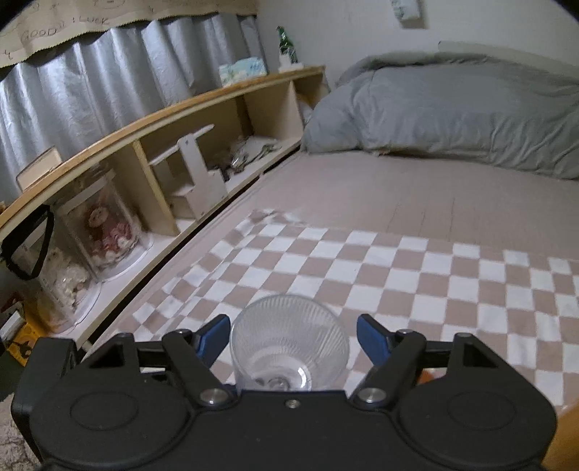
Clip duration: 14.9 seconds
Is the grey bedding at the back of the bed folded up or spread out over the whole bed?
It is bunched or folded up at the back, leaving most of the bed uncovered by it.
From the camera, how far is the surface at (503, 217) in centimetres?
47.6
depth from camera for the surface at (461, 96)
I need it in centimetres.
66.9
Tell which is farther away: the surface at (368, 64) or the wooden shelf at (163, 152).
surface at (368, 64)
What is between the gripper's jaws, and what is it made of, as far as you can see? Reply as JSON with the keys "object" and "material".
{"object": "ribbed round cup or bowl", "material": "clear glass or similar see-through material"}
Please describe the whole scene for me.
A black gripper is in front of a clear ribbed cup, with a brown and white checkered cloth behind it. Grey bedding lies on a flat beige surface at the back, against a pale wall. On the left there is a light wooden shelf with clear jars and other small items, and grey curtains hang behind it.
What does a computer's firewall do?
It monitors network traffic and blocks connections that its rules do not allow.
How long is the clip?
14.9 seconds
